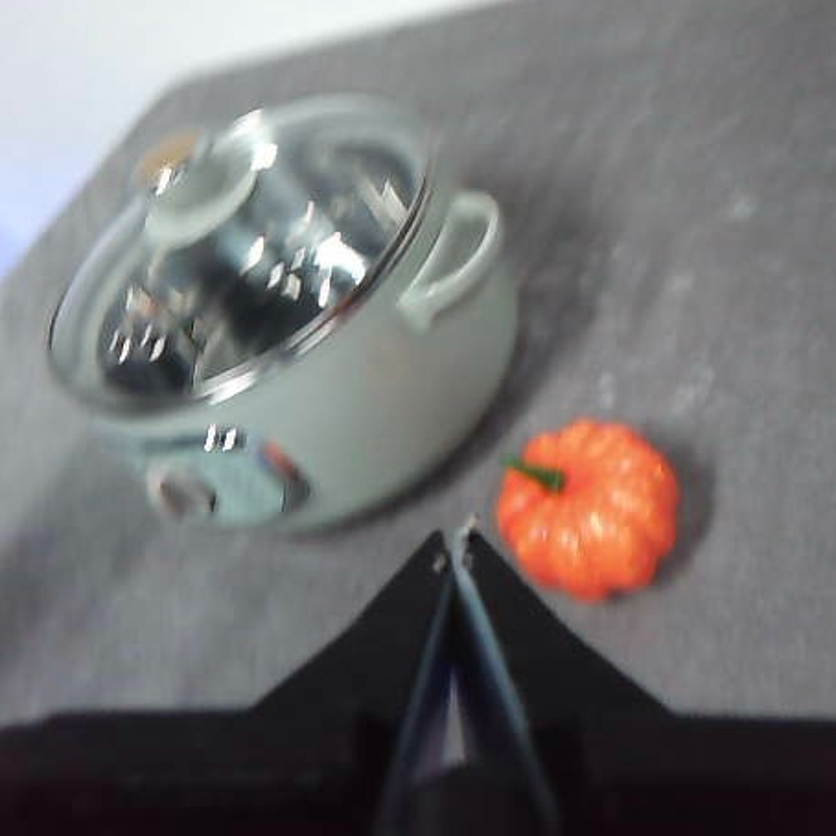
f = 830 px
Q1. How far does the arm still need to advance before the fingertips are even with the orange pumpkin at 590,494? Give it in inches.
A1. 8.1 inches

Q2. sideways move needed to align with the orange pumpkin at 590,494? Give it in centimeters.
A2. right: 6.0 centimeters

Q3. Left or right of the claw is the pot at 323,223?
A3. left

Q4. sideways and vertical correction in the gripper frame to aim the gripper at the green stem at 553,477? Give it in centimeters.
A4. right: 4.5 centimeters, then down: 9.7 centimeters

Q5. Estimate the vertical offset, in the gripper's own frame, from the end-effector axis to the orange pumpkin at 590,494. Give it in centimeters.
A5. down: 10.0 centimeters

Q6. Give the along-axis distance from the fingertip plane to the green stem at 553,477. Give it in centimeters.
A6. 21.5 centimeters

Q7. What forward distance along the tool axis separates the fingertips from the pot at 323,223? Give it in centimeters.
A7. 42.6 centimeters

